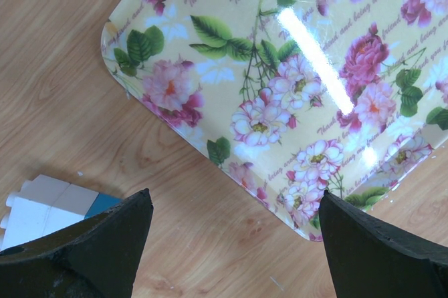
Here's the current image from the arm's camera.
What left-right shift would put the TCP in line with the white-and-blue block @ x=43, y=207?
Left by 11.2 centimeters.
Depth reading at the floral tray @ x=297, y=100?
19.5 centimeters.
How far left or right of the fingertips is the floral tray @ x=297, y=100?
Right by 4.1 centimeters.
